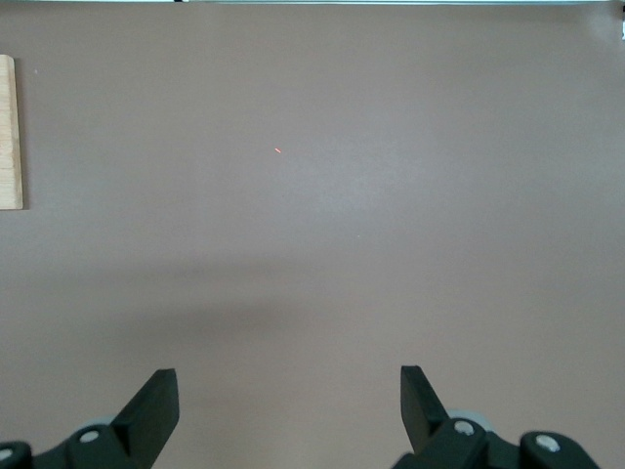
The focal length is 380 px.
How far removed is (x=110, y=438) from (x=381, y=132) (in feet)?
1.951

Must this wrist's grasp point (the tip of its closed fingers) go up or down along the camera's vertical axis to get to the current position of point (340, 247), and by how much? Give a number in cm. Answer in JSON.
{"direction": "up", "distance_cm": 4.0}

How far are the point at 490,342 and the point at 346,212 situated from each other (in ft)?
1.119

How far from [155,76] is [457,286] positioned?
609 millimetres

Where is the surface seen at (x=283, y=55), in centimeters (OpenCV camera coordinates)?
(-5.1, -29.4, 61.2)

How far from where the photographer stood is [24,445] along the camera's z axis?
101 mm

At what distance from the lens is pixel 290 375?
64.2 cm

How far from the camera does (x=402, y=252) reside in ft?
2.099

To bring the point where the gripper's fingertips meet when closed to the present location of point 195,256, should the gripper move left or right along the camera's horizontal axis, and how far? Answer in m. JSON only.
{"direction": "left", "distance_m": 0.186}

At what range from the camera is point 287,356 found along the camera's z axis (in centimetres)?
64.0

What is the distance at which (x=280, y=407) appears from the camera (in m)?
0.644

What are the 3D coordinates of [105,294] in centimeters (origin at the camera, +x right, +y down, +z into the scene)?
(-34.5, 9.7, 61.9)

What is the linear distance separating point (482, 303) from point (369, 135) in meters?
0.348

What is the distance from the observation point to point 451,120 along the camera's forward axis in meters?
0.631

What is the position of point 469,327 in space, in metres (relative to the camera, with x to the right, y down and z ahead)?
(0.268, 0.159, 0.653)

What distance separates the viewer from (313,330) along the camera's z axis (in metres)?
0.640

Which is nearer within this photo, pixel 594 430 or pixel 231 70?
pixel 231 70

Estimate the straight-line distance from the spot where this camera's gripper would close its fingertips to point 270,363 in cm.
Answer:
50.5

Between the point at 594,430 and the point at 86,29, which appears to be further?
the point at 594,430

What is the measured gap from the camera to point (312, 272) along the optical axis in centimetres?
63.4

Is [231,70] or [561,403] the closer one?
[231,70]

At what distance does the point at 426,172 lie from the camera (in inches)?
24.97

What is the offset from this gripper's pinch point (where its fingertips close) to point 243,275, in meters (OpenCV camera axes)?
(-0.108, 0.005, 0.465)

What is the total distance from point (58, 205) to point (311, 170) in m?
0.415

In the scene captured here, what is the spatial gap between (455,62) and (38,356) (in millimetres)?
847
